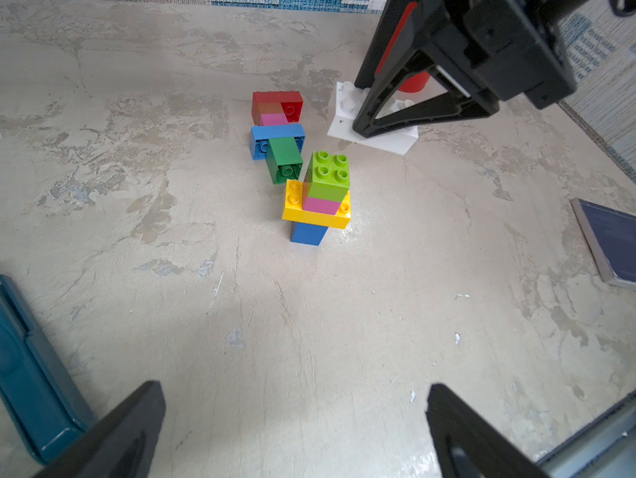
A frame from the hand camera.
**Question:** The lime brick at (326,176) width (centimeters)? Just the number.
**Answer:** 3.5

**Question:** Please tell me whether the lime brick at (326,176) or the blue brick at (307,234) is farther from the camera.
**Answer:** blue brick

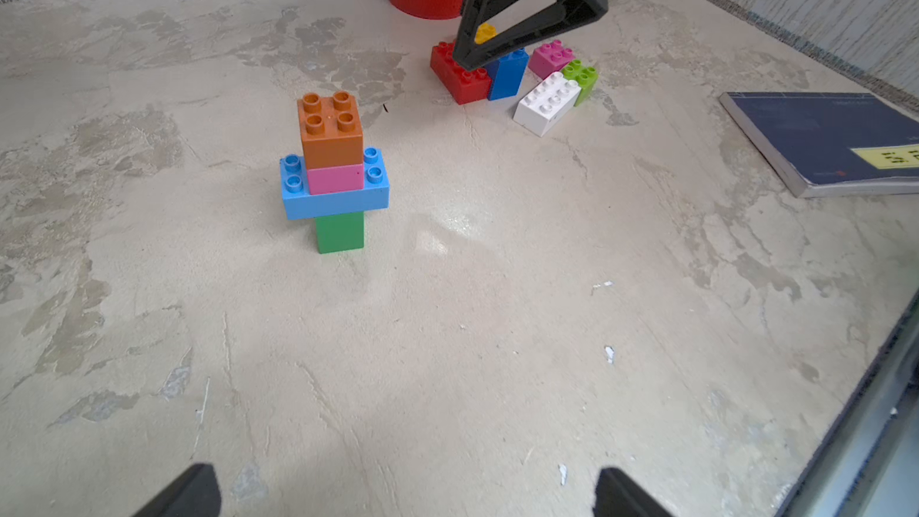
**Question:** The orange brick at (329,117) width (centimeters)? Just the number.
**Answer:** 3.0

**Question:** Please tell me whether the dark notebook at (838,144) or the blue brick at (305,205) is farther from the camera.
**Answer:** dark notebook

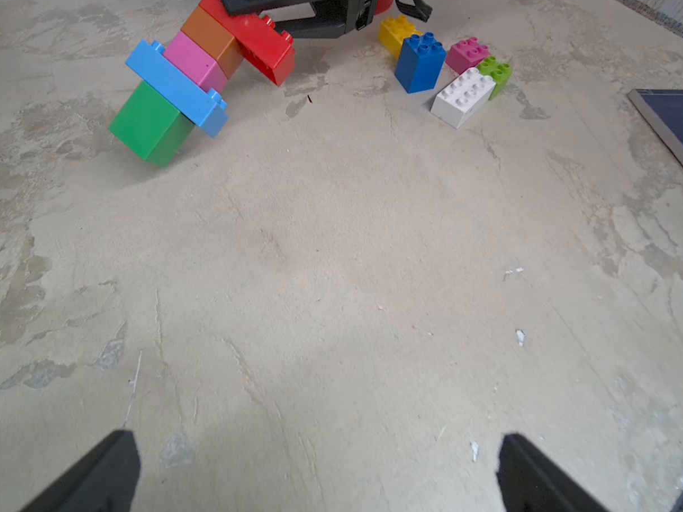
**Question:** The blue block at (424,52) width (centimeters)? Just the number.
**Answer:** 4.2

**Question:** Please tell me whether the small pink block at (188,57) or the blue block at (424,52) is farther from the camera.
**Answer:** blue block

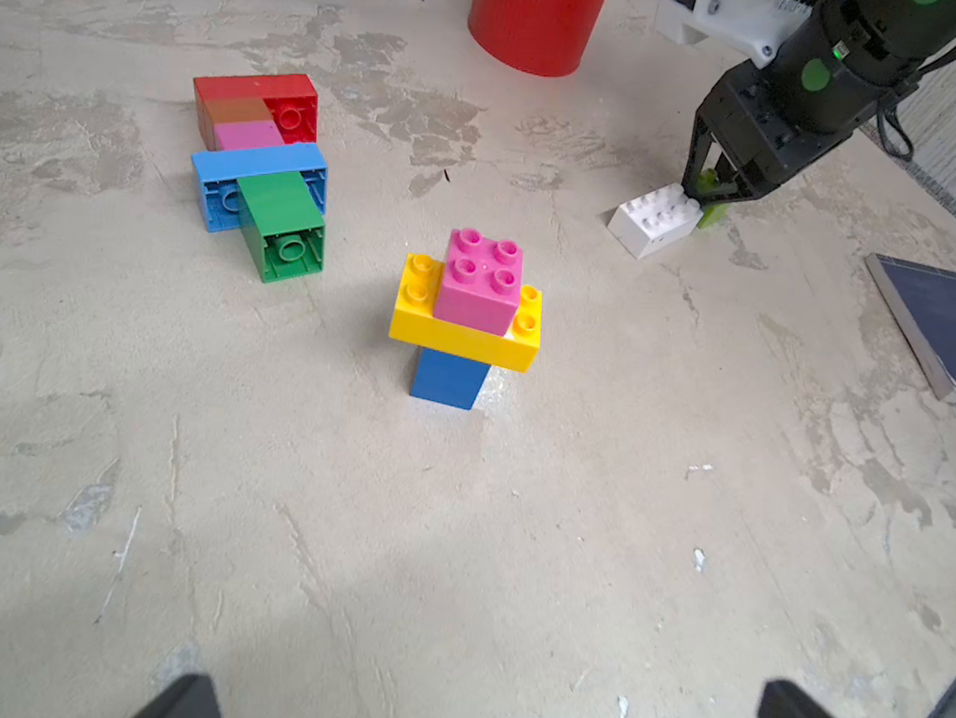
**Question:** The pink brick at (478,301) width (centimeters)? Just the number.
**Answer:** 3.0

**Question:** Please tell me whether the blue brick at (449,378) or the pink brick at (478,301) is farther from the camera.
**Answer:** blue brick

